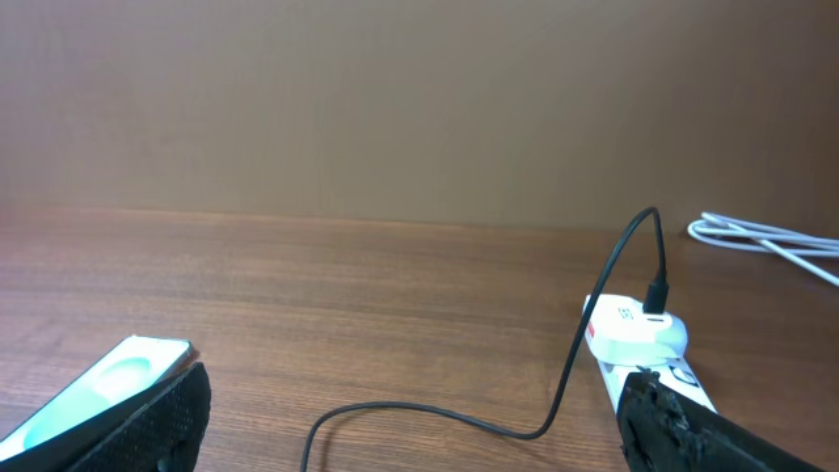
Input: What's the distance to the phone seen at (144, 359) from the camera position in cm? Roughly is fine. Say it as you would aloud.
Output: Thirty-six centimetres
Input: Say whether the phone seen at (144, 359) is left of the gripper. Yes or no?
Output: Yes
